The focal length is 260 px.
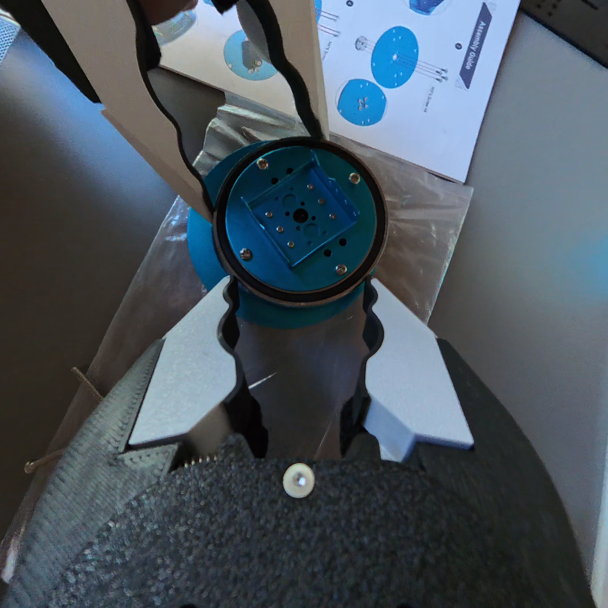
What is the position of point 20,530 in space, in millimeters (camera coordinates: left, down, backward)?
(147, 118, -132)

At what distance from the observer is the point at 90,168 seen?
0.518ft

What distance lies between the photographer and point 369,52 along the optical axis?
18.2cm

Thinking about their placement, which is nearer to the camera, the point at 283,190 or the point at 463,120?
the point at 283,190

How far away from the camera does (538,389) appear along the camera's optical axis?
163mm

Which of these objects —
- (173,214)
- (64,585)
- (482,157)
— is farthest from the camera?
(482,157)

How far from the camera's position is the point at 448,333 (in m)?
0.163

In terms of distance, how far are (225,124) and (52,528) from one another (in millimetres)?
200

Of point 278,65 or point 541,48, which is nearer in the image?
point 278,65

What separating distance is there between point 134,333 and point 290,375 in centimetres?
9.4

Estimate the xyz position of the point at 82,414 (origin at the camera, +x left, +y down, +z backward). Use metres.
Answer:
(0.122, 0.061, -0.141)

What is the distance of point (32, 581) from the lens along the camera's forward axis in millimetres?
41

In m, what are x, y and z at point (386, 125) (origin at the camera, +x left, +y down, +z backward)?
(-0.057, -0.123, -0.177)

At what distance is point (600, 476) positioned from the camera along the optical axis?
159 millimetres

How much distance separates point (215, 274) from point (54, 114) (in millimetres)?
143

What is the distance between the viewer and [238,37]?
17.6 centimetres

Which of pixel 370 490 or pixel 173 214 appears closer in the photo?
pixel 370 490

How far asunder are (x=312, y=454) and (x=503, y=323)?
5.78 inches

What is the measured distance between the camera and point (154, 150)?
0.370 ft

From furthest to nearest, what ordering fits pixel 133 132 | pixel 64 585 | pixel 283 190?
pixel 283 190, pixel 133 132, pixel 64 585

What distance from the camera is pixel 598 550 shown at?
0.152 meters

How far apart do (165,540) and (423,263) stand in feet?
0.570

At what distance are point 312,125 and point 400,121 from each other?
81mm
